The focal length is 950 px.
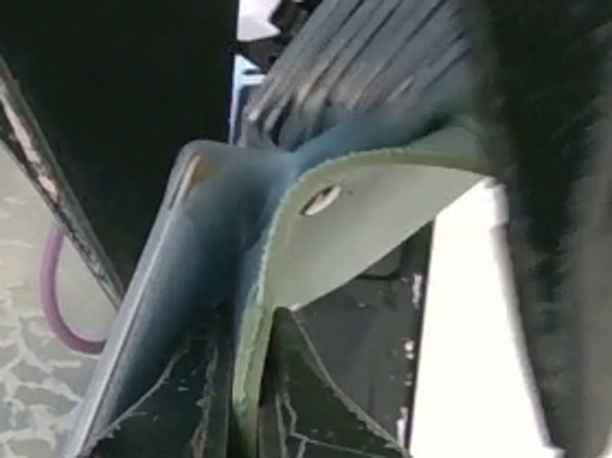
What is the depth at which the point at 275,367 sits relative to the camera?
114mm

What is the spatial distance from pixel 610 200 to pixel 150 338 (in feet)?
0.185

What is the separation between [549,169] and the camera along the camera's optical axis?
9.3cm

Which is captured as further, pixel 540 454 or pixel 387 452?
pixel 540 454

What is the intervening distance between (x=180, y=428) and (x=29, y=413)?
1.553 feet

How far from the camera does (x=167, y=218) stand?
0.120 meters

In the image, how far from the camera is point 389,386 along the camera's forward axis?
486mm

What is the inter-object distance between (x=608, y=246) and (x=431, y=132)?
29mm

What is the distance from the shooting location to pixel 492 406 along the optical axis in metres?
0.471

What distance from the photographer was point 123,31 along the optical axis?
144mm

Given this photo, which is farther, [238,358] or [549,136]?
[238,358]

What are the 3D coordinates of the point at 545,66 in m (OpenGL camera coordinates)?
(0.021, 0.014, -0.083)

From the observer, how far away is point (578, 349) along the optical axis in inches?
4.27

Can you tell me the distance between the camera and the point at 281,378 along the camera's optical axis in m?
0.110

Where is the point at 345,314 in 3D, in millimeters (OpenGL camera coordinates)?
(20, -45, -503)

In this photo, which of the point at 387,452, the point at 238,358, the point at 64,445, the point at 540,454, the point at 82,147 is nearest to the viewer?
the point at 387,452

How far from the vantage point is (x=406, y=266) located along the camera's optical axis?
501 millimetres

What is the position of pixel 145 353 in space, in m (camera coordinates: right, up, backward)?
(-0.020, -0.015, -0.117)

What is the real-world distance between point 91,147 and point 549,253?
0.071 m

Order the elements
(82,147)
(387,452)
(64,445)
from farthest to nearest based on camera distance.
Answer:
(64,445) → (82,147) → (387,452)

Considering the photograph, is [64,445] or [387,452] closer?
[387,452]

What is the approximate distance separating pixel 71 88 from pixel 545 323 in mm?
74

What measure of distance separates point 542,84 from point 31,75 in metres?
0.075
